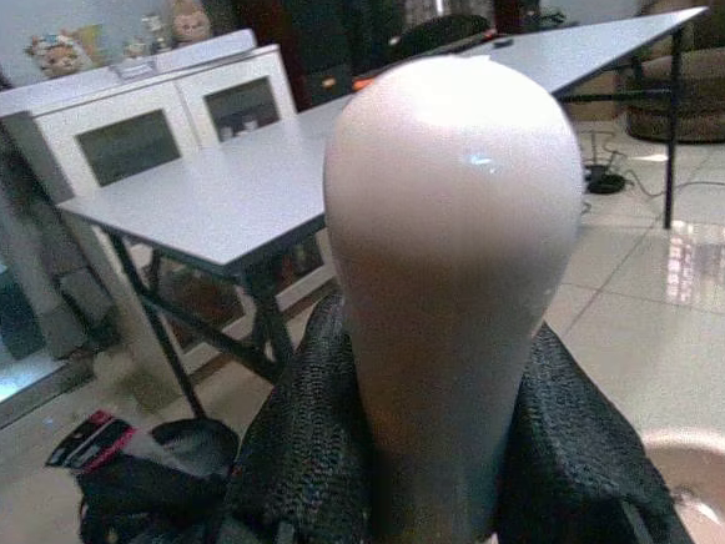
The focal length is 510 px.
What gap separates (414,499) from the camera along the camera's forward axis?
6.7cm

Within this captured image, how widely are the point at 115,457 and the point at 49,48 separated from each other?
3.330 ft

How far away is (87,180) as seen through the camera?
3.837ft

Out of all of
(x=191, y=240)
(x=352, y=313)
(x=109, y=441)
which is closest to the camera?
(x=352, y=313)

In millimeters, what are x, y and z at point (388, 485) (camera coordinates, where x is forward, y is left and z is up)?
(68, -4, -29)

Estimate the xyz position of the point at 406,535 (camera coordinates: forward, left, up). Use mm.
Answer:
(73, -6, -38)

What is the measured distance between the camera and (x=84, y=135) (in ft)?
3.785

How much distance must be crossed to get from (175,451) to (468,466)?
101.3cm

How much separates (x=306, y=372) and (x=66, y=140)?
1.278 metres

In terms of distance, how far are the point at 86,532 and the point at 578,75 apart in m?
1.115

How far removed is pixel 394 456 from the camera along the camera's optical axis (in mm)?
63

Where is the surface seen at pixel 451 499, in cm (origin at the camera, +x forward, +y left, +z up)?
(6.6, -1.2, -3.0)

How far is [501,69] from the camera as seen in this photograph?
67 millimetres

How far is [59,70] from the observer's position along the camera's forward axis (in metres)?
1.278

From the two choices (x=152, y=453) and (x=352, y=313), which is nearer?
(x=352, y=313)

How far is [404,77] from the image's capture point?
0.063 metres

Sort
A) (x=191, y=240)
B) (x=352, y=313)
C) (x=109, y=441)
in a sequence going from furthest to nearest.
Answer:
(x=109, y=441) > (x=191, y=240) > (x=352, y=313)

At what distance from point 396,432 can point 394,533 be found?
0.076 ft

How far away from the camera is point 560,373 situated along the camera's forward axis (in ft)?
0.218

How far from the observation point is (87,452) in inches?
32.99

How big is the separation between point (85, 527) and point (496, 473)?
37.27 inches

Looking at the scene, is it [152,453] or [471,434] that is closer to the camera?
[471,434]

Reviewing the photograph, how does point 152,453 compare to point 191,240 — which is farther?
point 152,453
